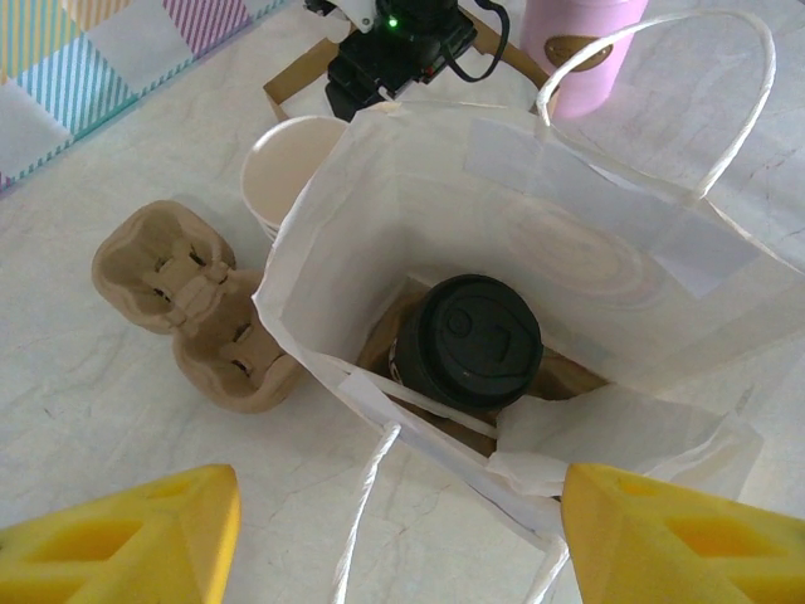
Operator: What are the components, in cm, of the vector that starts at the fingertips and ends at the lidless white cup? Use camera axes x right, y down, z forward.
Robot: -7.4, -13.9, 25.1
Operator: Assuming camera axes x right, y down, z forward, what's the position vector of the brown pulp cup carrier with respect to the gripper fingertips, in cm?
Robot: -22.3, -6.8, 37.9
Operator: Please determine the vector pointing from the gripper's fingertips to the round black plastic lid, with components in cm along the camera axes (x right, y down, z forward).
Robot: 5.2, -1.1, 21.1
